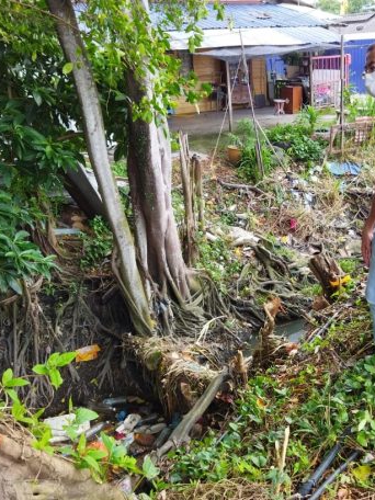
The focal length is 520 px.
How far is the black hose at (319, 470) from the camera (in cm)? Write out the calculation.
Edge pixels: (342, 444), (299, 496)
Actual size ≈ 33.3 cm
Apparent size = √((342 - 299)² + (496 - 444)²) = 67 px
Distance from the camera = focal length · actual size / apparent size = 520 · 33.3 / 67 = 258.4 cm
